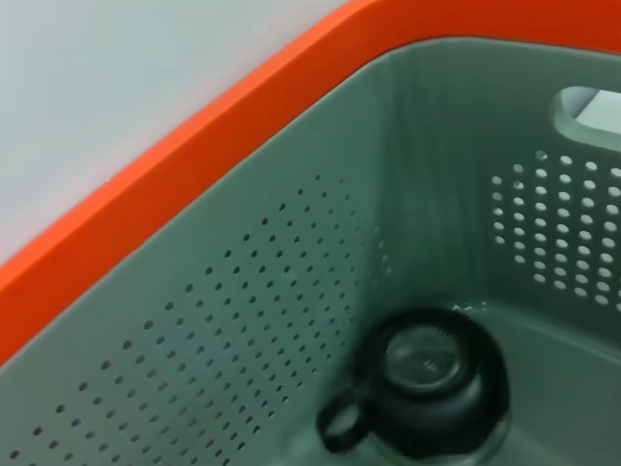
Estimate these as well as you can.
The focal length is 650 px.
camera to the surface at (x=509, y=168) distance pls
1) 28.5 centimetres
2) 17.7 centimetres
1
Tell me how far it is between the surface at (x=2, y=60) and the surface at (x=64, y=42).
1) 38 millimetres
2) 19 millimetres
2
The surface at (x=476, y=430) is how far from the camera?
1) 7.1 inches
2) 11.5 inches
2
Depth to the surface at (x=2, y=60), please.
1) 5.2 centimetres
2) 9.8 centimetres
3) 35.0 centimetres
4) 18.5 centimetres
4
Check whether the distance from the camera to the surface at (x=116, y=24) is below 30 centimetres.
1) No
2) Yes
2
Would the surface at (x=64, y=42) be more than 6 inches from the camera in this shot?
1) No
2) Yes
2
